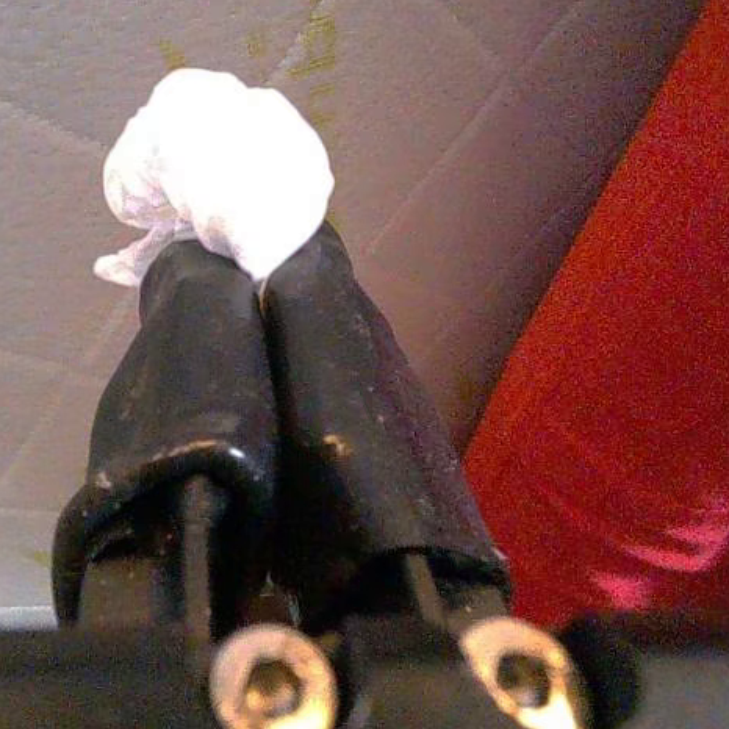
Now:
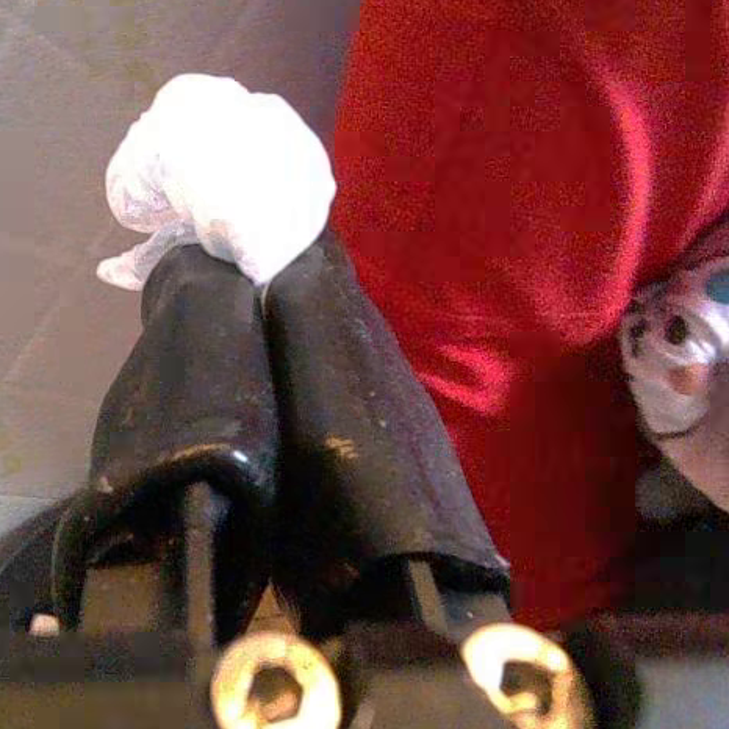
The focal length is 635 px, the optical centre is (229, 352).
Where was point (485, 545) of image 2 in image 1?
on the gripper
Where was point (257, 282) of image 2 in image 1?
moved
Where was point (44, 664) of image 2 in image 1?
on the gripper
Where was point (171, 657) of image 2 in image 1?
on the gripper
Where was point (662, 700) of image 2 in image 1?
on the gripper
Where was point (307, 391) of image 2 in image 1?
on the gripper
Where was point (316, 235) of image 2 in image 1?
on the gripper
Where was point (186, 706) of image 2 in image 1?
on the gripper
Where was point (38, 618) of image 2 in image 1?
out of view
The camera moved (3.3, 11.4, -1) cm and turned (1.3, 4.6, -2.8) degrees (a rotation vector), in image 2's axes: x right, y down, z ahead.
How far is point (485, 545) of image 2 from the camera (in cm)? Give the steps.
Same point in image 1: it moves with the camera, so can't triangulate
Depth ≈ 6.1 cm
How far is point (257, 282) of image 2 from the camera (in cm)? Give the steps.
Same point in image 1: it moved, so can't triangulate
Depth ≈ 7.2 cm
